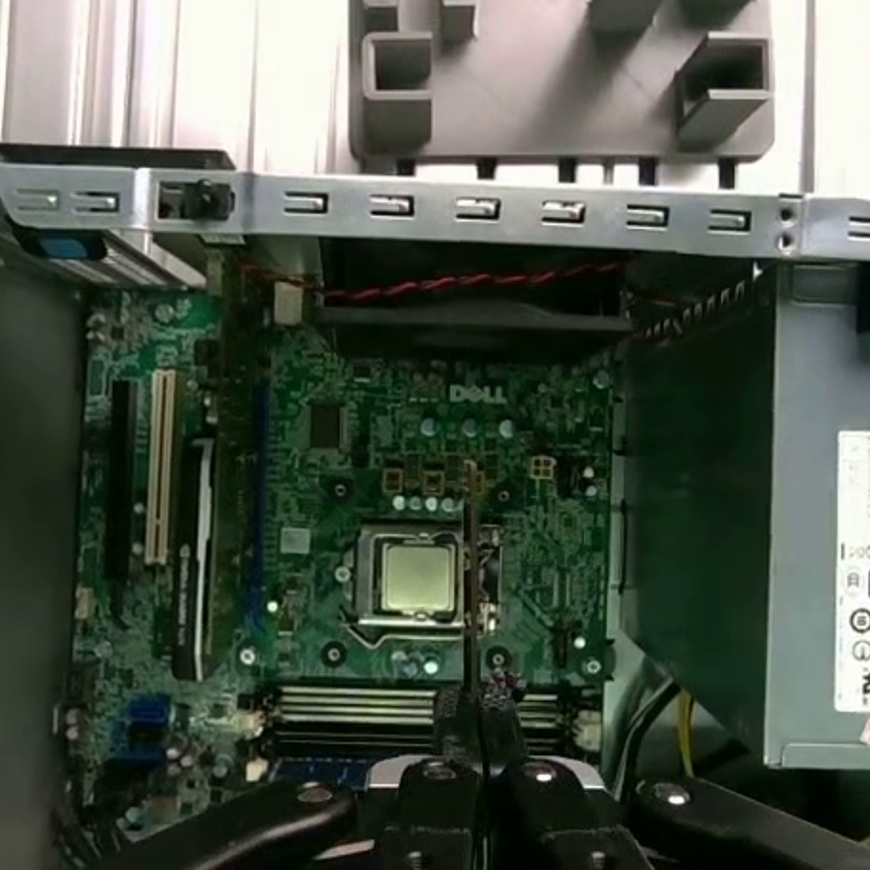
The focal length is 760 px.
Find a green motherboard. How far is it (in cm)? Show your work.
Position in the image: (325, 458)
Opposite edges: (79, 557), (604, 589)
Span in pixels = √((604 - 79)² + (589 - 557)²) = 526 px
Real span ≈ 24.1 cm
Depth = focal length × real span / span in pixels = 760 × 24.1 / 526 = 34.8 cm
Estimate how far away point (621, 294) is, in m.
0.212
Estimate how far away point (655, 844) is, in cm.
10.3
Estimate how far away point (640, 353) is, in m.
0.338
